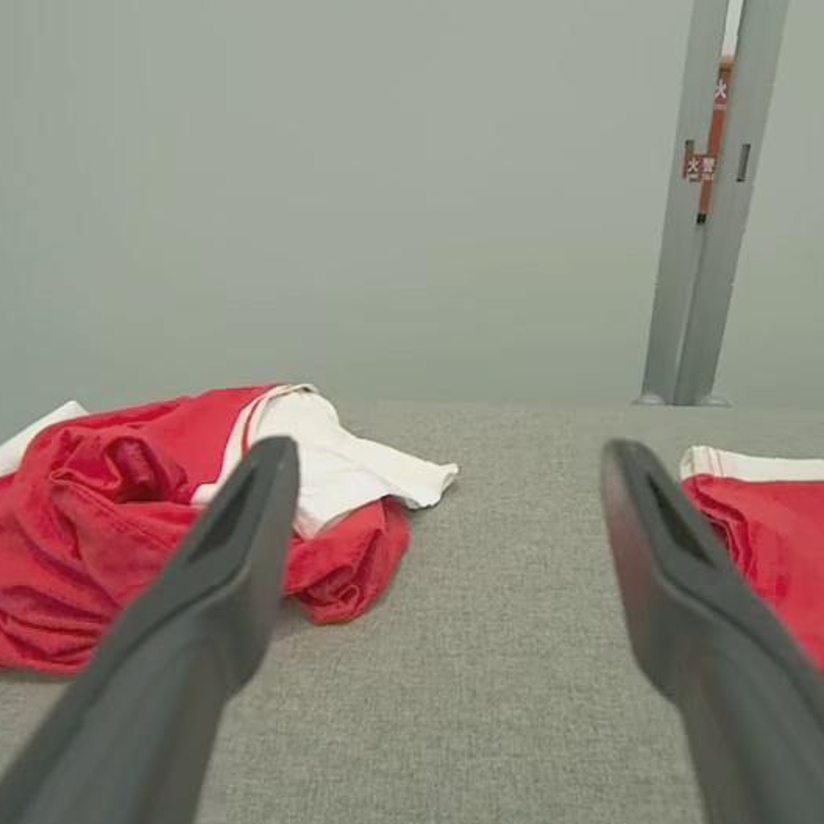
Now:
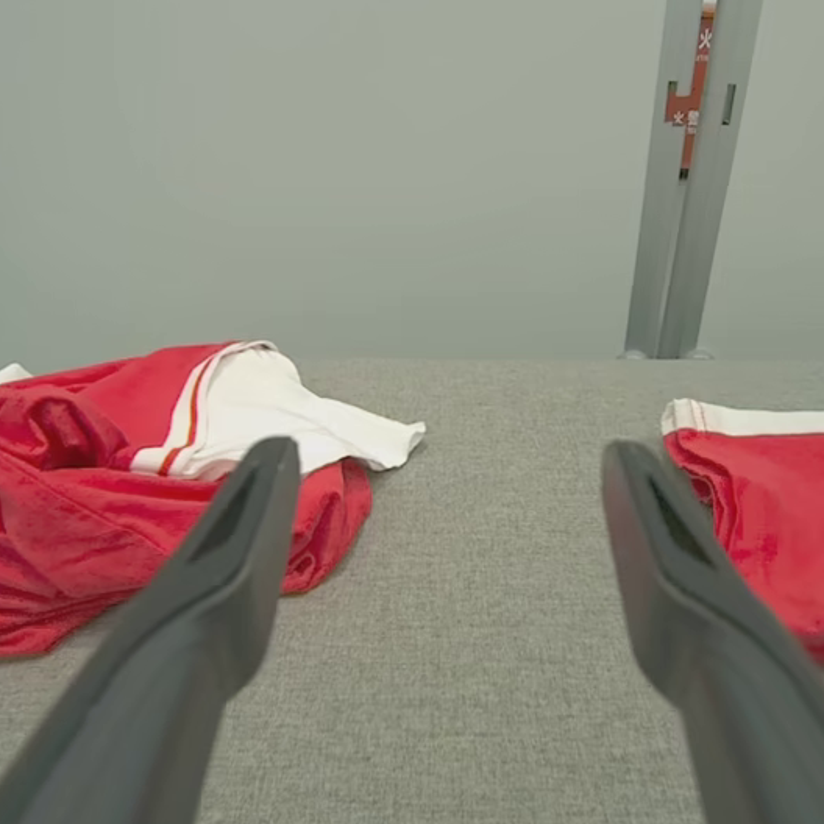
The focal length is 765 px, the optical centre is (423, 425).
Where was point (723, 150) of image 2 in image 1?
[738, 205]
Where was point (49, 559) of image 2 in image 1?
[120, 585]
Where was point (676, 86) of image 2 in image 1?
[693, 144]
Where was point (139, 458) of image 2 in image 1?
[199, 493]
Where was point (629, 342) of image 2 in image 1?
[646, 388]
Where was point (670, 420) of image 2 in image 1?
[688, 466]
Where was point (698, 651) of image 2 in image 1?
on the gripper
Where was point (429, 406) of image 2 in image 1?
[460, 448]
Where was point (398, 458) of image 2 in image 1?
[432, 496]
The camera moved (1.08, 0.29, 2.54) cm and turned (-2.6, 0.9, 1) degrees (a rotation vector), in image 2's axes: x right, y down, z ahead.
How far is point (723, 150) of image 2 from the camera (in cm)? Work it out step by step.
Same point in image 1: (738, 205)
Lens distortion: small
Corrected for the turn = (738, 205) rotated by (2.6, -0.9, -1) degrees = (724, 163)
Shift in y = 163 - 150 = 13 px
Pixels from centre = 163 - 425 = -262 px
Depth = (focal length * move down - pixels from centre * move ahead) / shift = (765 * 0.29 - (-262) * 2.54) / 13 = (221.85 - (-665.48)) / 13 = 887.33 / 13 = 68.3 cm
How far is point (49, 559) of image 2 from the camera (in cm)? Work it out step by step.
Same point in image 1: (120, 585)
Lens distortion: small
Corrected for the turn = (120, 585) rotated by (2.6, -0.9, -1) degrees = (111, 555)
Shift in x = 111 - 49 = 62 px
Pixels from centre = 111 - 423 = -312 px
Depth = (focal length * move right - pixels from centre * move ahead) / shift = (765 * 1.08 - (-312) * 2.54) / 62 = (826.2 - (-792.48)) / 62 = 1618.68 / 62 = 26.1 cm
